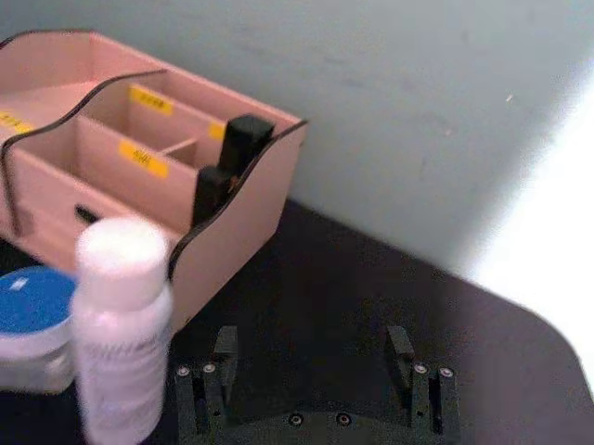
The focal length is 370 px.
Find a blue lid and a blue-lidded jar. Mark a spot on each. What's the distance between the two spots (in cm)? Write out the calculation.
Blue lid: at (35, 294), depth ≈ 21.9 cm
Blue-lidded jar: at (35, 357), depth ≈ 20.9 cm
Offset across the image ≈ 3.5 cm
Depth offset = 21.9 - 20.9 = 1.0 cm
Distance = √(offset across the image² + depth offset²) = √(3.5² + 1.0²) = 3.6 cm
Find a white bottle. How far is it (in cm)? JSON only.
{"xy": [122, 305], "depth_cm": 15.0}
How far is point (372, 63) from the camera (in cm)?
39.6
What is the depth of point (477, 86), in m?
0.370
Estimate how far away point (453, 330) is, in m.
0.374
